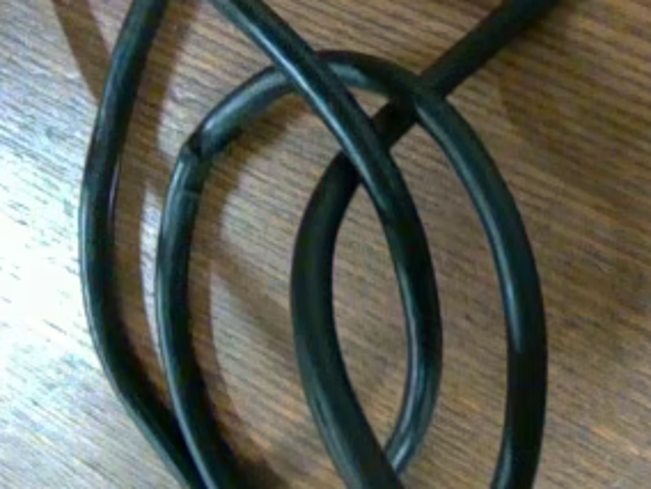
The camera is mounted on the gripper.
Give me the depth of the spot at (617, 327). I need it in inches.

4.8

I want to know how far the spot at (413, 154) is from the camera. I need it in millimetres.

136

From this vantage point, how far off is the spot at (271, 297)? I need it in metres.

0.152

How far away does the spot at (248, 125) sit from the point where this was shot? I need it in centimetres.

14.9

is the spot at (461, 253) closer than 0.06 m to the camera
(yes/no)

no

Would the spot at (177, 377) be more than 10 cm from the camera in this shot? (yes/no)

yes

